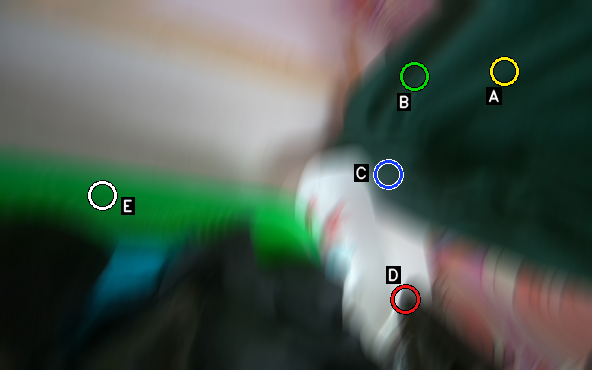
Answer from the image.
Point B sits 267 mm from the camera.
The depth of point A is 224 mm.
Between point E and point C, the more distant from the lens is point C.
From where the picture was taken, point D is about 90 mm away.
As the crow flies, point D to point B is 270 mm.
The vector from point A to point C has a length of 156 mm.
